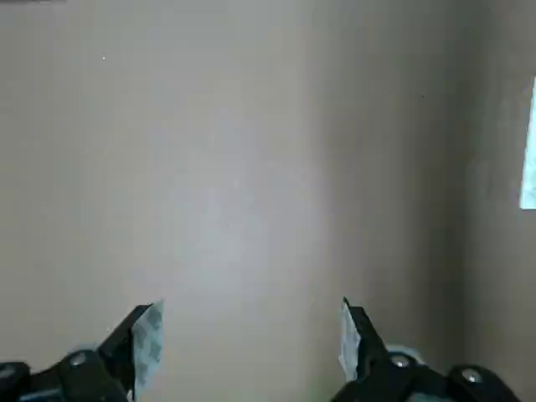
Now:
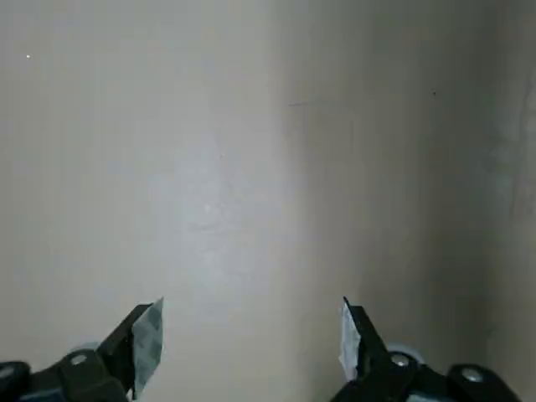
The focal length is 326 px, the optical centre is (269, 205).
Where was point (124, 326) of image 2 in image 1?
on the gripper
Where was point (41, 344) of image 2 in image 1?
[86, 298]
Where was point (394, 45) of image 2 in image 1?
[391, 58]
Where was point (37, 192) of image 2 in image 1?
[98, 166]
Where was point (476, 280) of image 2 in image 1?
[459, 256]
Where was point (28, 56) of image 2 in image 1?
[104, 59]
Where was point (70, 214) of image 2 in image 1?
[123, 186]
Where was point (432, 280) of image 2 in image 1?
[422, 254]
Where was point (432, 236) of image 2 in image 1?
[421, 215]
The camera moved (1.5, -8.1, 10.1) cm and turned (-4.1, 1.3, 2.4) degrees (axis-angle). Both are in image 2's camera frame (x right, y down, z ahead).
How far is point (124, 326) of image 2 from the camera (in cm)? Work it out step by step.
In image 1: it moves with the camera, so can't triangulate
Depth by eye ≈ 11.9 cm
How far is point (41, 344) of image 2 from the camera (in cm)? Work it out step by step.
In image 1: (86, 298)
Lens distortion: small
Without the rotation = (86, 298) rotated by (4.1, -1.3, -2.4) degrees = (83, 282)
Parallax in y = 282 - 344 = -62 px
Pixels from centre = 282 - 205 = 77 px
Depth = (focal length × move down - pixels from centre × move ahead) / parallax = (326 × (-8.1) - 77 × 10.1) / (-62) = (-2640.6 - 777.7) / (-62) = -3418.3 / (-62) = 55.1 cm
